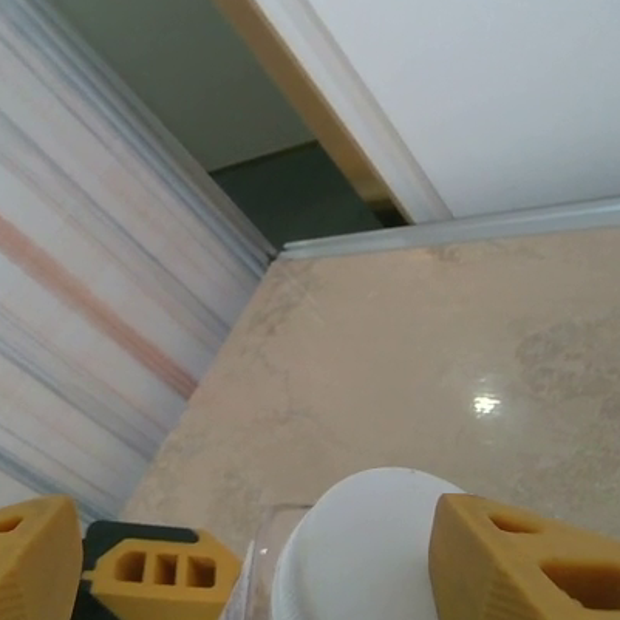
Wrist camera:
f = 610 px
gripper to the white cap at column 353, row 597: go left or go right?
Right.
